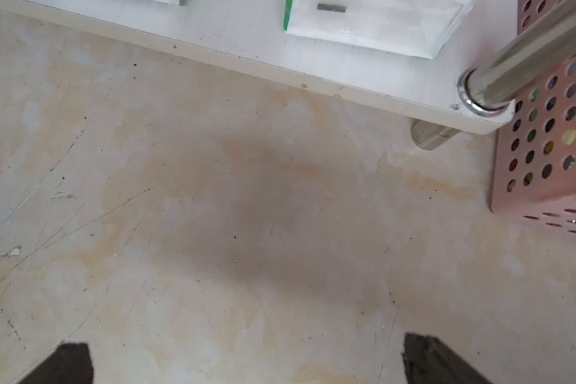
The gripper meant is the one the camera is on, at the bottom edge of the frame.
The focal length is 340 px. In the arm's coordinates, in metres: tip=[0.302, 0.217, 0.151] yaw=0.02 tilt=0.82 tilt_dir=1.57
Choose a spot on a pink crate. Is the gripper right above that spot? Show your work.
Pink crate: pixel (547, 193)
Where the gripper would land: (240, 333)
Offset right in the picture: about 0.179 m
Offset up in the picture: about 0.076 m
Picture right, in the arm's axes = (cos(yaw), sin(yaw)) = (cos(0.02), sin(0.02)) = (1.000, 0.020)
Picture up, in the arm's axes = (-sin(yaw), cos(yaw)) = (-0.020, 1.000)
Move = offset right * picture right + offset up * picture up = 0.179 * (1.000, 0.020) + 0.076 * (-0.020, 1.000) = (0.177, 0.080) m
New position = tip + move = (0.302, 0.217) + (0.177, 0.080) = (0.479, 0.297) m
Length of the move = sqrt(0.177^2 + 0.080^2) = 0.194 m
Lined up (within 0.02 m)? 0.194 >= 0.02, so no
